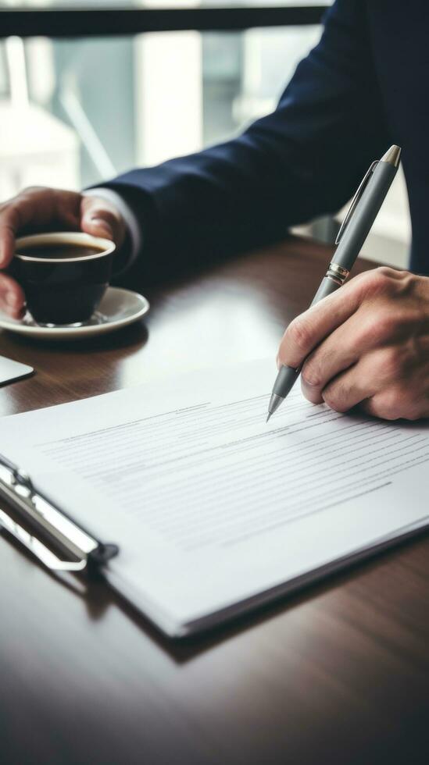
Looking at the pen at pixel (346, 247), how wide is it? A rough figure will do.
1 centimetre
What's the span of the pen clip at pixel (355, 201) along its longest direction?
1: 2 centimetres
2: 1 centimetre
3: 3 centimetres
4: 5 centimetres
4
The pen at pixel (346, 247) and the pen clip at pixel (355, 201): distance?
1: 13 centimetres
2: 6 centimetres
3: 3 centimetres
3
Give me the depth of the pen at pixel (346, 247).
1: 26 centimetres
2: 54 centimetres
2
